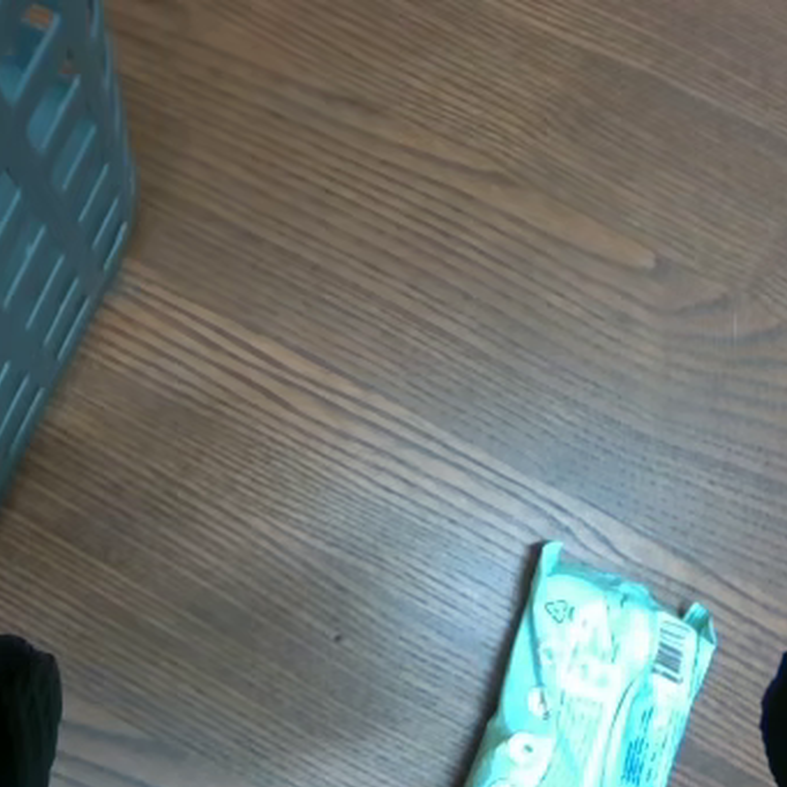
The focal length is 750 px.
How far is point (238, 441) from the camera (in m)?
0.32
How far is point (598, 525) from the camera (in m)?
0.33
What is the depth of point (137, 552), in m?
0.30
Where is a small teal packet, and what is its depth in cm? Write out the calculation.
Location: (608, 668)
Opposite edges: (504, 686), (679, 745)
Apparent size = √((679 - 504)² + (745 - 686)²) = 185 px
Actual size ≈ 7.1 cm
Depth = focal length · actual size / apparent size = 750 · 7.1 / 185 = 28.8 cm
